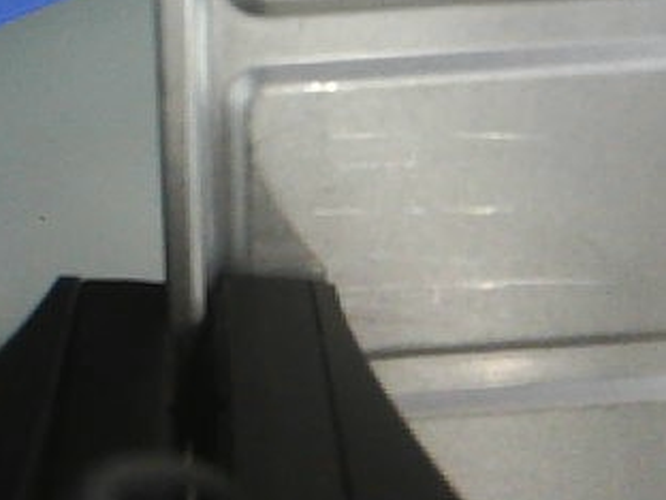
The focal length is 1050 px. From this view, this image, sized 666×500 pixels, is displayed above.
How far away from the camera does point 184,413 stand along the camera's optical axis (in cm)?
9.9

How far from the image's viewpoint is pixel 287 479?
0.07 m

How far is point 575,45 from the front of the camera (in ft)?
0.40

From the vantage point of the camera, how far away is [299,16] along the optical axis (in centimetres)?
11.1

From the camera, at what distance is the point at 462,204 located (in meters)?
0.13

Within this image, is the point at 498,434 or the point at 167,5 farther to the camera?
the point at 498,434

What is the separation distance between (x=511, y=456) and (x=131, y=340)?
0.226 ft

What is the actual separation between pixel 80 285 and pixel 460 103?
0.05 metres

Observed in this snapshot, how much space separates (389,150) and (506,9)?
0.066ft

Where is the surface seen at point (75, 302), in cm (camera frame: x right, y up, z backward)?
(-2.4, -0.5, -9.9)

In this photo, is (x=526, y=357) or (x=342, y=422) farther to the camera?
(x=526, y=357)

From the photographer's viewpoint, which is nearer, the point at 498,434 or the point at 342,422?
the point at 342,422

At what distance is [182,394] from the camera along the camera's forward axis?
0.10 metres

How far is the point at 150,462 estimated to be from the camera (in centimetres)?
7.9

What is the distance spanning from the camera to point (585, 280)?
0.14 meters

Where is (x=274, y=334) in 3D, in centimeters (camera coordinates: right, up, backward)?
(-0.5, -0.7, -9.6)

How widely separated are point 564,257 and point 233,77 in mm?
48

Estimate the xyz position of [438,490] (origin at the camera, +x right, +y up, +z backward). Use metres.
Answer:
(0.007, -0.016, -0.077)

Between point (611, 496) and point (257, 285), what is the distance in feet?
0.24

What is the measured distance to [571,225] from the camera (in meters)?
0.13
